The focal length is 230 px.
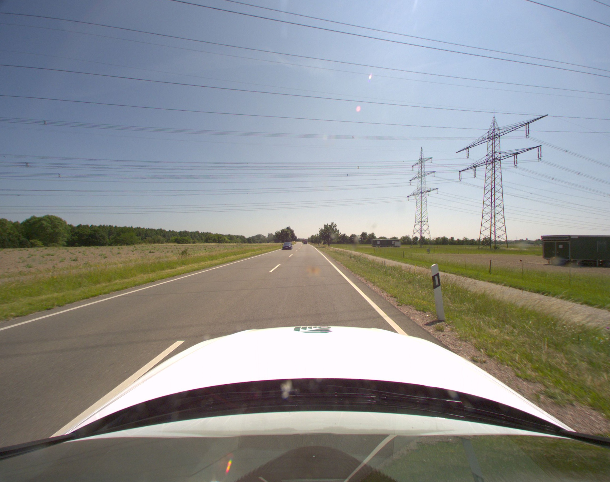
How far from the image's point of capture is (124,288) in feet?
25.6

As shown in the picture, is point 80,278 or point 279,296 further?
point 80,278

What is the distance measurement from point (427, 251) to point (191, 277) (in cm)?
4886

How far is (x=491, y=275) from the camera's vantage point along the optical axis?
1612 centimetres

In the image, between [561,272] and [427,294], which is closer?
[427,294]

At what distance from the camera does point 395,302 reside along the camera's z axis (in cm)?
572

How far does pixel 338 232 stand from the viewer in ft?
189

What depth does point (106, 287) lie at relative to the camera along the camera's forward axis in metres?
8.06

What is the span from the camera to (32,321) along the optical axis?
457cm

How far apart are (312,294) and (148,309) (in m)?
4.00

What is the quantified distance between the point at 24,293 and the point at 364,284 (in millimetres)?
10163

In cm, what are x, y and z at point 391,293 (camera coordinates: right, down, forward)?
(233, 152, 647)

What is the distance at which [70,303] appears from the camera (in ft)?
19.5

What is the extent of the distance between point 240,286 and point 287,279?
2008 mm

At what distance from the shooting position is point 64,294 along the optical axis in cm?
687

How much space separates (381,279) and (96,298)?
932cm

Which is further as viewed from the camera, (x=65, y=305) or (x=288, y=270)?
(x=288, y=270)

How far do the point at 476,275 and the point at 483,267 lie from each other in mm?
6254

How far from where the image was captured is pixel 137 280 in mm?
9227

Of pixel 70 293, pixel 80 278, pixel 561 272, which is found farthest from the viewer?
pixel 561 272

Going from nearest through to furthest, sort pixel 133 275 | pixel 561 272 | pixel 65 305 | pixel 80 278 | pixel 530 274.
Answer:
1. pixel 65 305
2. pixel 80 278
3. pixel 133 275
4. pixel 530 274
5. pixel 561 272

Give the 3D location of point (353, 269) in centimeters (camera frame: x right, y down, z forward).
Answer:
(232, 152, 1196)

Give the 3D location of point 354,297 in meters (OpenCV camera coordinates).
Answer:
(1.20, 1.52, 6.11)
